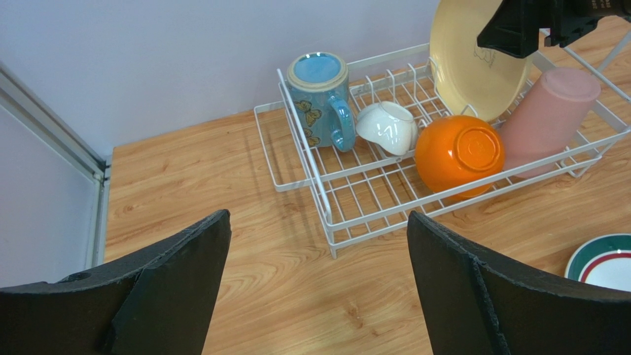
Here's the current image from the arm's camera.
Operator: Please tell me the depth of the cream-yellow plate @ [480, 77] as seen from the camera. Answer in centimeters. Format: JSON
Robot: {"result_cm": 46.2}
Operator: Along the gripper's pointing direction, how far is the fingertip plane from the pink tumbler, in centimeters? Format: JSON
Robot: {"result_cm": 21.5}
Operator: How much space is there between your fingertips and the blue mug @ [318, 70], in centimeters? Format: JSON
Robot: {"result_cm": 32.5}
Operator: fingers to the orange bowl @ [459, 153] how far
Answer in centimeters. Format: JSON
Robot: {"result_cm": 29.4}
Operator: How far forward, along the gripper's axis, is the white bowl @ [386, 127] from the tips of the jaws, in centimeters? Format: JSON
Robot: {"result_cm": 25.4}
